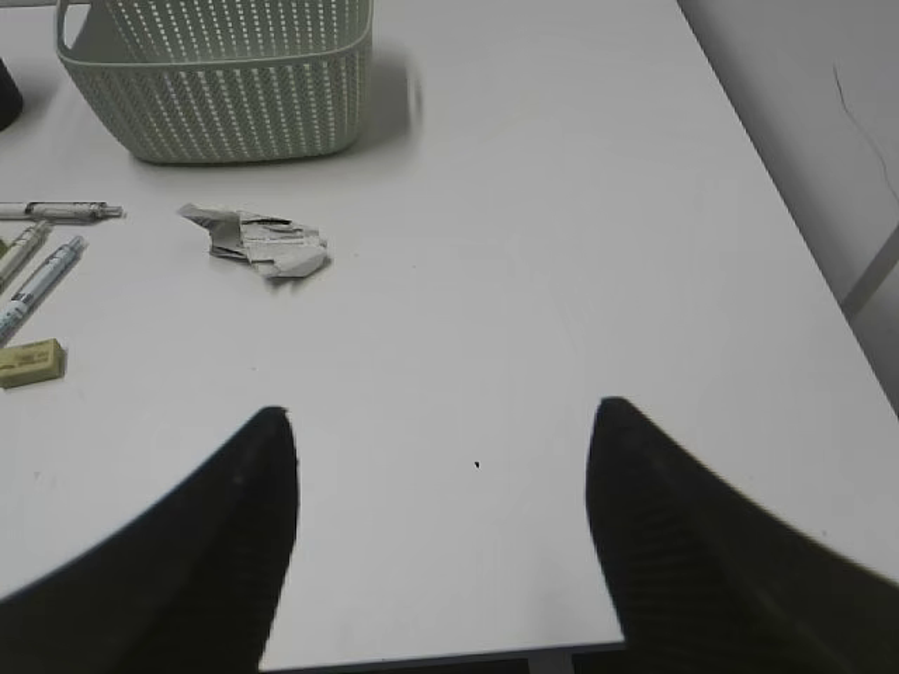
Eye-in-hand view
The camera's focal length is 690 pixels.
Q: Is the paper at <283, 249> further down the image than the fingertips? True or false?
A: False.
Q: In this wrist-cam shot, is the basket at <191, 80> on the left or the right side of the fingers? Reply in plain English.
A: left
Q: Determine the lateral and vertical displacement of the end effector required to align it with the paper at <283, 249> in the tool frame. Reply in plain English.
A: The alignment correction needed for the paper at <283, 249> in the gripper's frame is 9.9 cm to the left and 7.6 cm down.
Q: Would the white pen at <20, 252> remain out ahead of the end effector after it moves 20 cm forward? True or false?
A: True
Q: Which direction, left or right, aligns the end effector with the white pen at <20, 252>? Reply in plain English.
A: left
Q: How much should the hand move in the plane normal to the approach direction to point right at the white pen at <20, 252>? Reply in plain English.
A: Shift 26.8 cm to the left and 7.8 cm down.
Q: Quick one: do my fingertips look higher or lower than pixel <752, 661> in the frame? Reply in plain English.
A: The fingertips are higher in the frame.
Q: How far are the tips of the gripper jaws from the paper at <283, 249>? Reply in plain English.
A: I'd put it at 35.0 cm.
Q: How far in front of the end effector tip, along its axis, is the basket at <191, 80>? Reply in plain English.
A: Something like 36.5 cm.
